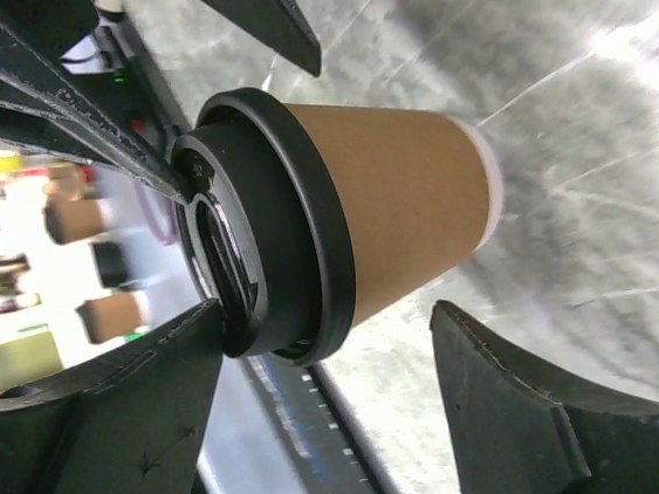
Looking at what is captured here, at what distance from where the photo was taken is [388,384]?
0.27 m

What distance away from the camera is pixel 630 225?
0.460 feet

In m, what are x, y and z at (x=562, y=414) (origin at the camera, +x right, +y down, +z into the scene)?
(0.032, 0.023, 0.061)

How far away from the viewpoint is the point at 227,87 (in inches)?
13.64

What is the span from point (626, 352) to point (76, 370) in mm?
162

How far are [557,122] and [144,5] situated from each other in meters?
0.44

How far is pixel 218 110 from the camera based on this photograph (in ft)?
0.47

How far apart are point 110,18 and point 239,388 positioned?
436 millimetres

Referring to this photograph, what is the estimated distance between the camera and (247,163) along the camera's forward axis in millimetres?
121

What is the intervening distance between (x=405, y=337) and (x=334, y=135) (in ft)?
0.49

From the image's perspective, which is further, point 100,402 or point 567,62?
point 567,62

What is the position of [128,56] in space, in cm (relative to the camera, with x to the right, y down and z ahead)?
(-23.2, -21.9, 53.8)

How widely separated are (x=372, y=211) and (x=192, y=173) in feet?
0.19

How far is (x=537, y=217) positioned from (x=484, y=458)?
0.10 meters

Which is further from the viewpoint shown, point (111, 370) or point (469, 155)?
point (469, 155)

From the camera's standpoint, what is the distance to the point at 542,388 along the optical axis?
77 mm

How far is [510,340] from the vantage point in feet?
0.62

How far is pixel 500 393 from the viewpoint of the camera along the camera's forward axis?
0.279ft

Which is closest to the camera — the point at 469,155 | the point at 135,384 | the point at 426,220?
the point at 135,384

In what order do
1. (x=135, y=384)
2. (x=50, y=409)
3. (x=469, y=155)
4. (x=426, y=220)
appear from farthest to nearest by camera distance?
(x=469, y=155) → (x=426, y=220) → (x=135, y=384) → (x=50, y=409)

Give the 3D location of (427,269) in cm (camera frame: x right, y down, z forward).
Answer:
(3.2, 0.7, 14.7)

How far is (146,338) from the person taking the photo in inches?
4.26
